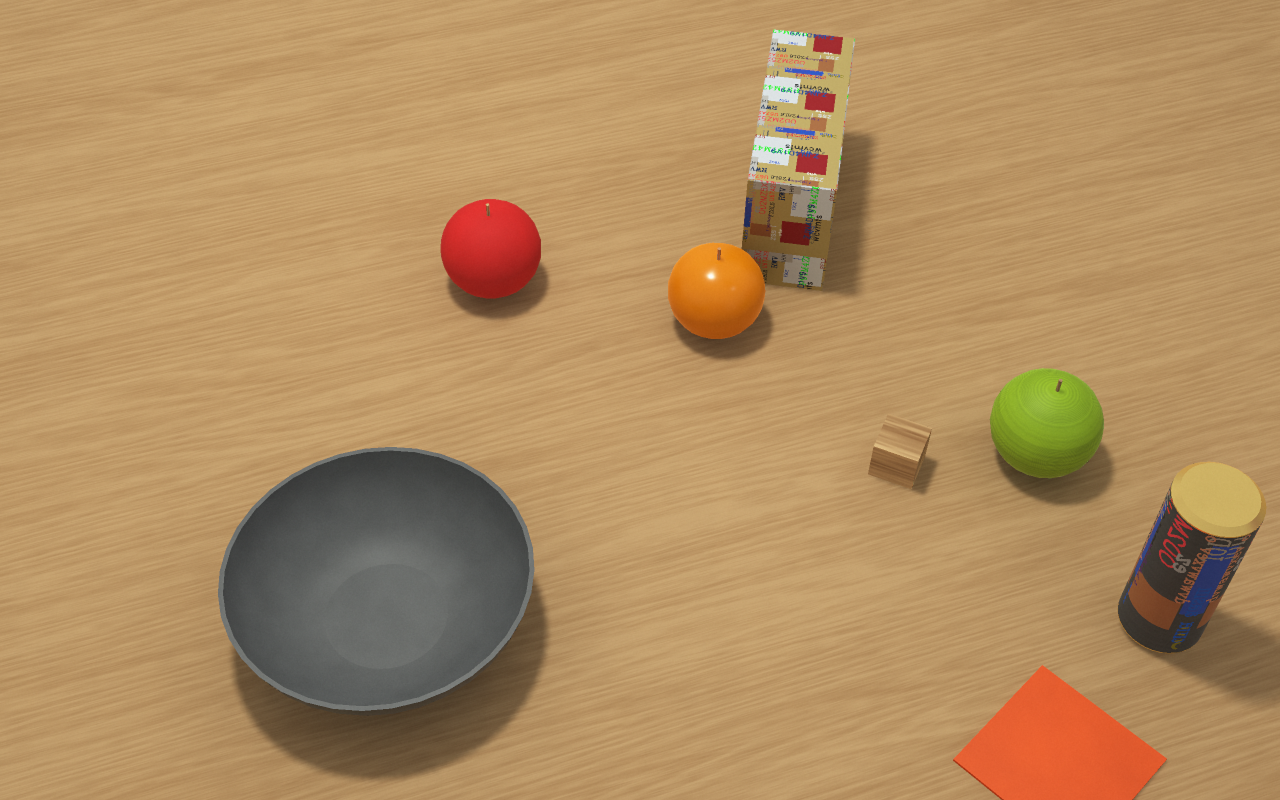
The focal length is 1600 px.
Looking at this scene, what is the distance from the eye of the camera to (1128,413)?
3.675 feet

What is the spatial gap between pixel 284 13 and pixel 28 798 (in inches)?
29.00

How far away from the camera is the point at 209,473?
1076mm

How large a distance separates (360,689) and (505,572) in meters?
0.11

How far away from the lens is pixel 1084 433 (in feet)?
3.40

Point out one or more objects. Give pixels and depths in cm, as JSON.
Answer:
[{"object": "block", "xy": [899, 451], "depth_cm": 105.7}, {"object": "tile", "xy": [1057, 748], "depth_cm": 95.2}]

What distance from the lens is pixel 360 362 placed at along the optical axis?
1.14m

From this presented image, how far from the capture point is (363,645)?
988 mm

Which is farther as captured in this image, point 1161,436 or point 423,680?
point 1161,436

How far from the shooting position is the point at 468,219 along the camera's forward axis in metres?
1.14

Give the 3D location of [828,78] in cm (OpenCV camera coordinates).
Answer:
(14.0, -23.8, 118.9)

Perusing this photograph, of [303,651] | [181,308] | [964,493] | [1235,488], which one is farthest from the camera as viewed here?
[181,308]

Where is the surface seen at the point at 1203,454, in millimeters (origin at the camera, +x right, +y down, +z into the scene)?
(386, 37, 1098)

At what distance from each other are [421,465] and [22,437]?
0.949ft

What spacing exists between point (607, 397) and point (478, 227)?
5.97 inches

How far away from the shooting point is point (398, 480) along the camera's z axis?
103.3 cm

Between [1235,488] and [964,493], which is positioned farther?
[964,493]

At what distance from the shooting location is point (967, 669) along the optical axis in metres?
0.99
